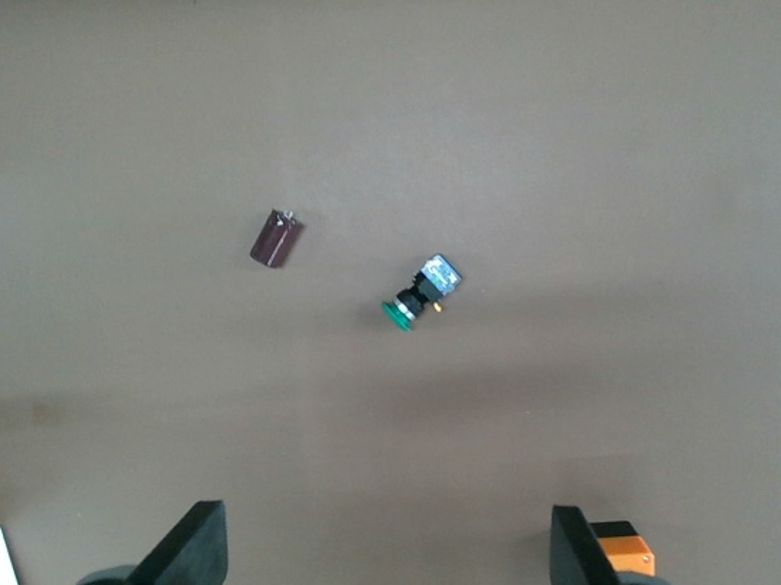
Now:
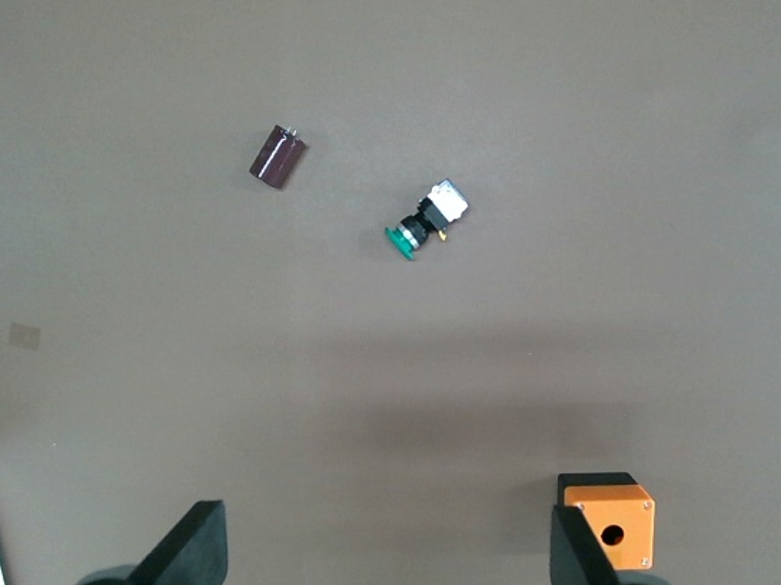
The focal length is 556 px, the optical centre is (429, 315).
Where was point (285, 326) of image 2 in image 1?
[291, 397]
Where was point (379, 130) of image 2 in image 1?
[372, 207]
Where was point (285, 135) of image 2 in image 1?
[281, 219]
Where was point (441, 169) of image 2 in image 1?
[434, 242]
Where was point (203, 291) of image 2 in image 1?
[211, 366]
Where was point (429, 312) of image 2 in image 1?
[429, 378]
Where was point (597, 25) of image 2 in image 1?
[579, 95]
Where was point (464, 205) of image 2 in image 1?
[456, 278]
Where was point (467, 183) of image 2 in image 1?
[459, 255]
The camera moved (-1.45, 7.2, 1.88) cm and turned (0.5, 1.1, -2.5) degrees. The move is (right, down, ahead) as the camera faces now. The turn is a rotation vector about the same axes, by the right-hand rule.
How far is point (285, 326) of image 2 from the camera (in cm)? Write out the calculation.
Same point in image 1: (291, 397)
Lens distortion: small
With the camera's turn undone = (291, 397) rotated by (-0.5, -1.1, 2.5) degrees = (276, 396)
Parallax in y = 396 − 326 = 70 px
Pixels from centre = 396 − 315 = 81 px
Depth = (focal length × move down − pixels from centre × move ahead) / parallax = (556 × 7.2 − 81 × 1.88) / 70 = (4003.2 − 152.28) / 70 = 3850.92 / 70 = 55.0 cm
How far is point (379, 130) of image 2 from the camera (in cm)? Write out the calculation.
Same point in image 1: (372, 207)
Lens distortion: small
With the camera's turn undone = (372, 207) rotated by (-0.5, -1.1, 2.5) degrees = (366, 209)
Parallax in y = 209 − 130 = 79 px
Pixels from centre = 209 − 315 = -106 px
Depth = (focal length × move down − pixels from centre × move ahead) / parallax = (556 × 7.2 − (-106) × 1.88) / 79 = (4003.2 − (-199.28)) / 79 = 4202.48 / 79 = 53.2 cm
